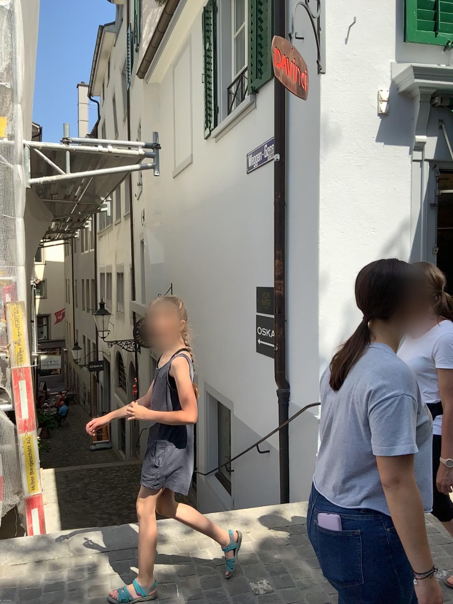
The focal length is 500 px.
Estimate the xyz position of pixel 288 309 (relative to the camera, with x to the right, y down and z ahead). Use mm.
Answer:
(537, 79, 4488)

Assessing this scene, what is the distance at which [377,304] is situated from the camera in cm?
146

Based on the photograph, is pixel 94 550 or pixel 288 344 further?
pixel 288 344

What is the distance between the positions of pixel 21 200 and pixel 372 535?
11.2 feet

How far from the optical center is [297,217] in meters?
4.30

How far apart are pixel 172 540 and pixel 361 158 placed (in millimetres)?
3112

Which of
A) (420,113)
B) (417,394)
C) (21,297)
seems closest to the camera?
(417,394)

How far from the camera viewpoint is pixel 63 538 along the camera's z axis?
113 inches

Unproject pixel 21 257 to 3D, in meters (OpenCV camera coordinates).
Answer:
(-1.58, -0.33, 3.88)

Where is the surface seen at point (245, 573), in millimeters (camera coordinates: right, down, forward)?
(92, 1397, 2584)

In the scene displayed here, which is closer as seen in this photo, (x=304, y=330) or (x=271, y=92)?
(x=304, y=330)

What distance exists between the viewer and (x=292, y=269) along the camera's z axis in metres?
4.38

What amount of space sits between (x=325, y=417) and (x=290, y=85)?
332 centimetres

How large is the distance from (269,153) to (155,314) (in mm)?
3038

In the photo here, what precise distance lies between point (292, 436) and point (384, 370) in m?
3.31

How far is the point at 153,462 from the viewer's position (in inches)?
92.5

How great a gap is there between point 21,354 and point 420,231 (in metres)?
3.33

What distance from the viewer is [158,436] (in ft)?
7.66

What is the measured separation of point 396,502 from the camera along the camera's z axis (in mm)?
1318

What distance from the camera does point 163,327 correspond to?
91.6 inches

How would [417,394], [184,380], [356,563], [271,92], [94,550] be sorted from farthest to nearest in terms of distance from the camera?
1. [271,92]
2. [94,550]
3. [184,380]
4. [417,394]
5. [356,563]

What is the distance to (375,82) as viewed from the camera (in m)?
4.07

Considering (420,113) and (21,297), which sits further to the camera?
(420,113)
